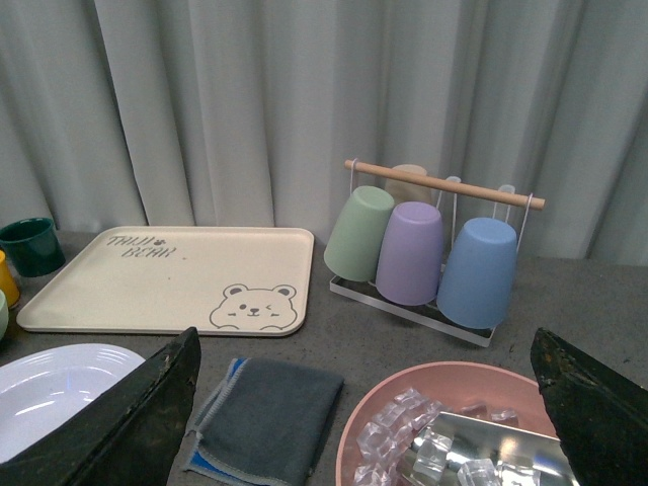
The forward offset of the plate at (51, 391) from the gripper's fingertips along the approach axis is 20.8cm.
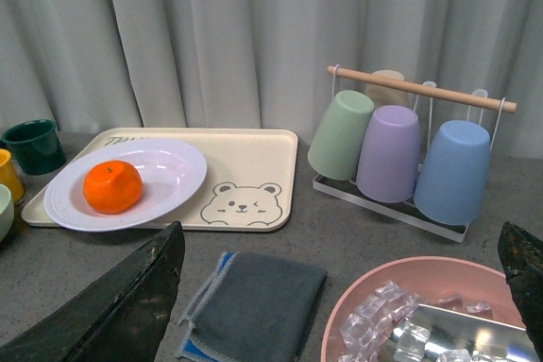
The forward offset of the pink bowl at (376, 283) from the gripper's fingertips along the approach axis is 14.6cm.
